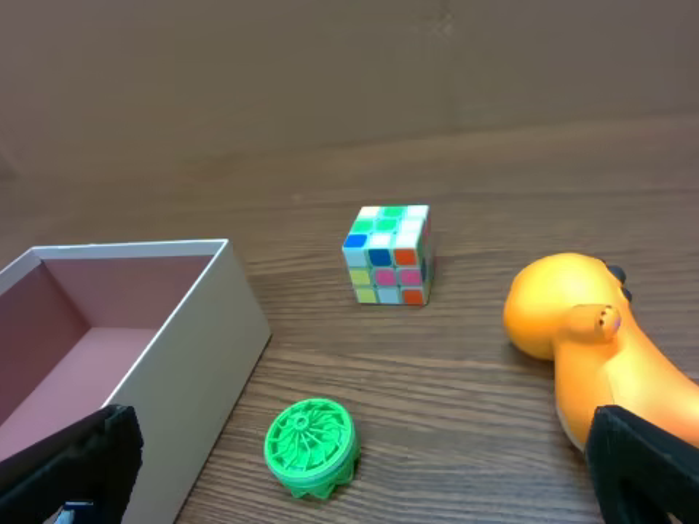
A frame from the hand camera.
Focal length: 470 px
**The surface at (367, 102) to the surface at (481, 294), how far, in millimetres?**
358

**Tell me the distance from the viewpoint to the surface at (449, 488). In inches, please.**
9.7

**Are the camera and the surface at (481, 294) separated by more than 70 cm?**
nope

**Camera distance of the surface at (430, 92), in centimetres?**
58.6

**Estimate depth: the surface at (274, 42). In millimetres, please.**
603

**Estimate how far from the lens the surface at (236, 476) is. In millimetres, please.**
281

